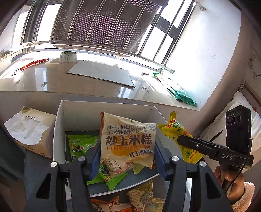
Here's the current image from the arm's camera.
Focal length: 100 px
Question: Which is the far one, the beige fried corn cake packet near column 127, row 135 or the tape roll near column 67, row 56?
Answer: The tape roll

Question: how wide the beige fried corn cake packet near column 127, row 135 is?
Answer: 56 mm

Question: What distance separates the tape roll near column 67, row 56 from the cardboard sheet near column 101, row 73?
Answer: 204 mm

